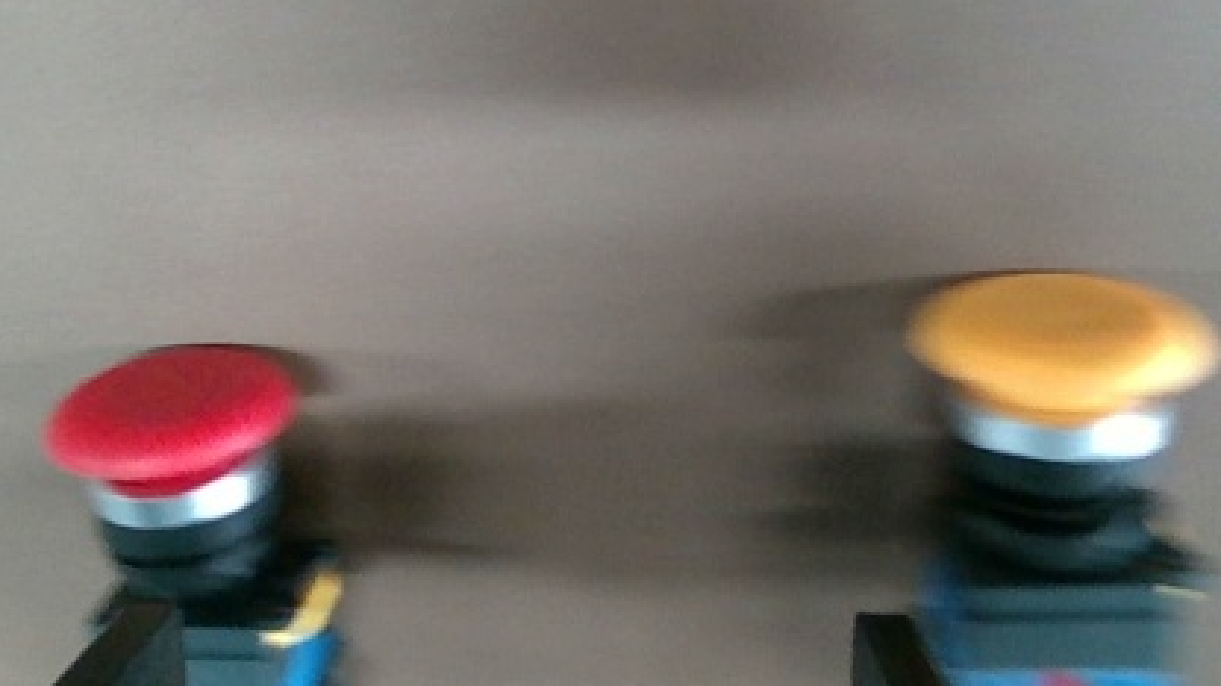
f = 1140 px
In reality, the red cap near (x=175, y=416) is 3.7 centimetres wide.
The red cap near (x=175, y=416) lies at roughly 18.2 centimetres from the camera.
